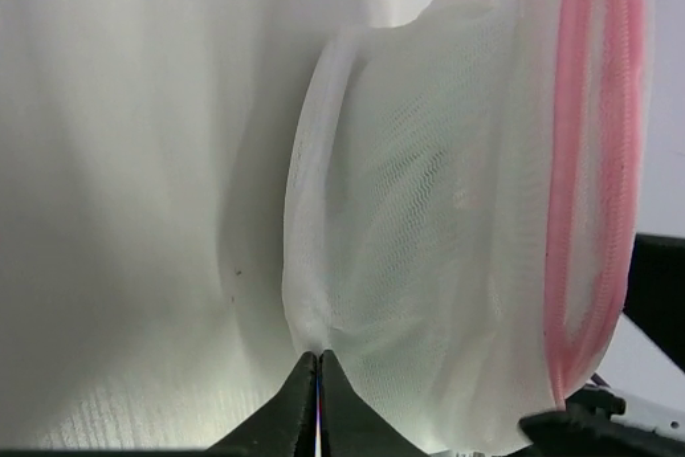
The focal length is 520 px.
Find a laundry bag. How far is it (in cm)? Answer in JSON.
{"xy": [463, 196], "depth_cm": 14.3}
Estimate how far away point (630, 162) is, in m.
0.117
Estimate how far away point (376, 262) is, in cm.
15.6
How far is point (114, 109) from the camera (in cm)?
11.1
